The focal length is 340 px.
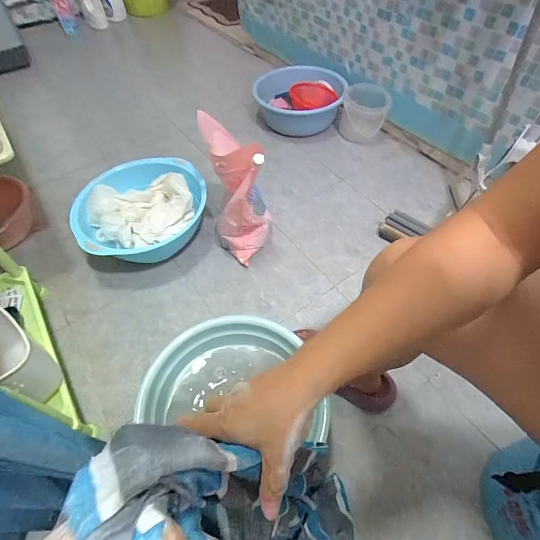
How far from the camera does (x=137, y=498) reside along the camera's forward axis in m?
0.19

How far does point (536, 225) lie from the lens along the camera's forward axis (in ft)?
0.83

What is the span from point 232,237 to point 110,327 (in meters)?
0.38

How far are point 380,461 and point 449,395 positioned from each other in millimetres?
201

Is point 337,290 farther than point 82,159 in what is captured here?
No

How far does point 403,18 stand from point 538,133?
24.12 inches

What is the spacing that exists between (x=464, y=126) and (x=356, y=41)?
0.49 meters

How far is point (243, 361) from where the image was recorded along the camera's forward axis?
0.72 metres

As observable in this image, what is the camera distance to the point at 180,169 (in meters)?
1.01

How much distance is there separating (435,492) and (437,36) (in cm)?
113.3

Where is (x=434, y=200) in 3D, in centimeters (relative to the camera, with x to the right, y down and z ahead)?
(50.8, -21.6, 105.5)

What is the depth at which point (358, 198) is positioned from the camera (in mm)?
1091

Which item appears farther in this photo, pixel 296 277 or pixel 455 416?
pixel 296 277

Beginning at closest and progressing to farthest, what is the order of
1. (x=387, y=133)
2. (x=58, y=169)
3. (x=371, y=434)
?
1. (x=371, y=434)
2. (x=387, y=133)
3. (x=58, y=169)

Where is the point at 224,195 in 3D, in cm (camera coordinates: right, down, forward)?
(-14.3, -23.1, 106.7)

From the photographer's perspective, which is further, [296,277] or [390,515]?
[296,277]

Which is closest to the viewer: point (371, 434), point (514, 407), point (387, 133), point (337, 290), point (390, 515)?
point (514, 407)

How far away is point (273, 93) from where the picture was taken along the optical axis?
147.5cm

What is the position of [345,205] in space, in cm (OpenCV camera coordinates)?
(23.5, -20.2, 107.2)

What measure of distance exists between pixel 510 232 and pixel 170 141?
1327 millimetres

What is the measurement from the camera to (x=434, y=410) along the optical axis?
0.70 m

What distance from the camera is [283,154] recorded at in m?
1.25

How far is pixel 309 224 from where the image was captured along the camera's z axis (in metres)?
1.03
